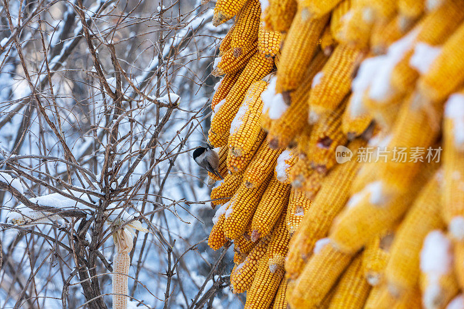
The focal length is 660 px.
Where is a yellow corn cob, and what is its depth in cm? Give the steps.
Position in the image: (322, 211)
Opposite edges: (287, 275), (362, 141)
Apparent size = √((362 − 287)² + (275 − 141)²) = 154 px
Actual size ≈ 17.6 cm
Depth = focal length × actual size / apparent size = 660 × 17.6 / 154 = 75.4 cm
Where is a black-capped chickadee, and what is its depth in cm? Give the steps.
Position in the image: (207, 160)
Opposite edges: (196, 148), (223, 178)
Apparent size = √((223 − 196)² + (178 − 148)²) = 40 px
Actual size ≈ 7.9 cm
Depth = focal length × actual size / apparent size = 660 × 7.9 / 40 = 130.3 cm
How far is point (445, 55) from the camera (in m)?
0.592
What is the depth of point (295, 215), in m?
1.052
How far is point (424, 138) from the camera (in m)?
0.623
